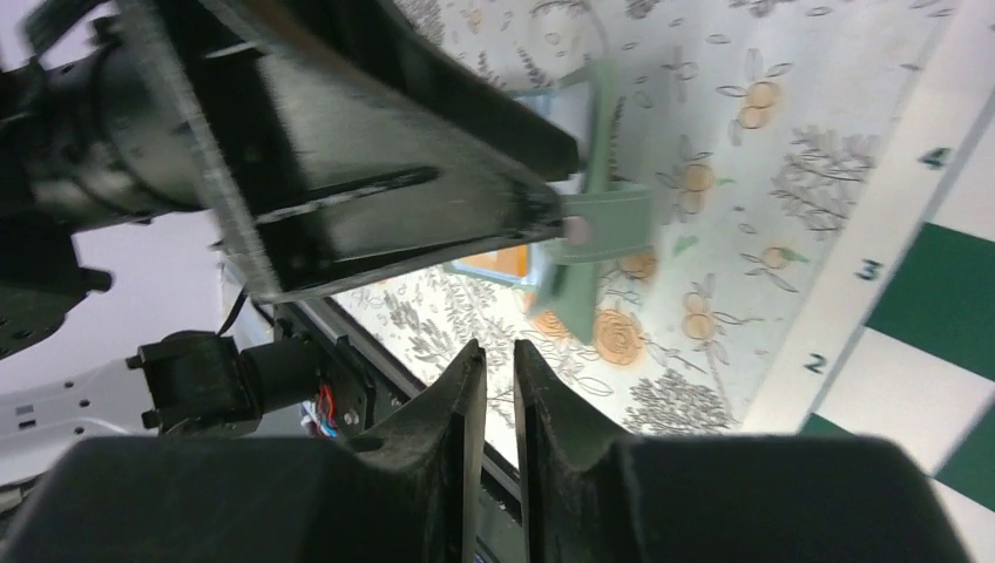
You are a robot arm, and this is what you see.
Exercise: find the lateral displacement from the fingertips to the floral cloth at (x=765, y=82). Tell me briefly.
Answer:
Looks like 9.4 cm right.
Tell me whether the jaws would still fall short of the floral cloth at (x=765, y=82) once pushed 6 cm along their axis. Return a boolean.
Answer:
True
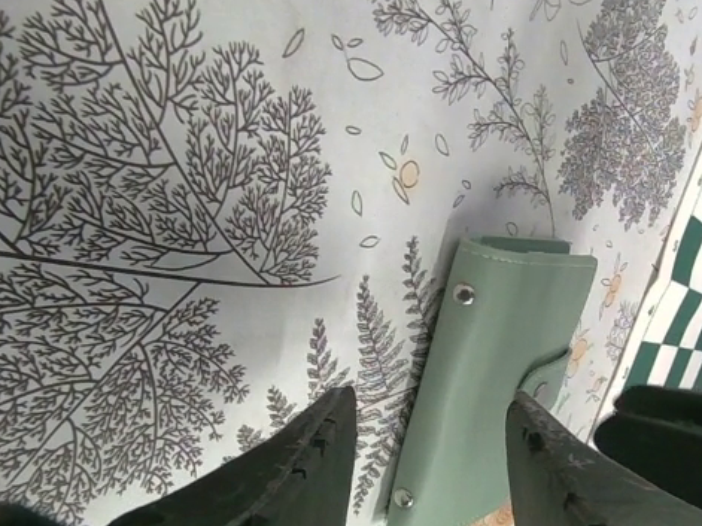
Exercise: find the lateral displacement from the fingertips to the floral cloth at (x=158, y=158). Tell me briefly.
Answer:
Looks like 5.0 cm left.
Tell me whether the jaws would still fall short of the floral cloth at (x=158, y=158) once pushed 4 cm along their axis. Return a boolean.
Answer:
False
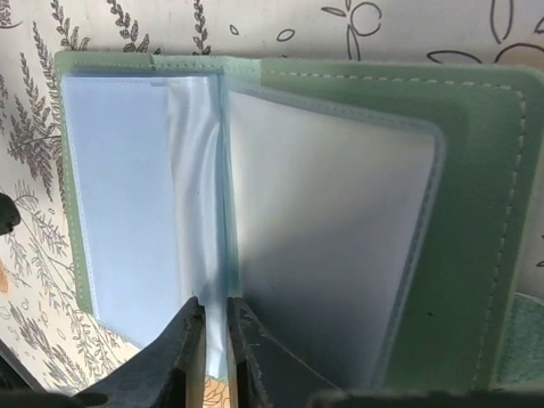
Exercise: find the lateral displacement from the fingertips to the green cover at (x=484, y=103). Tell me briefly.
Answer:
Looks like 4.9 cm right.
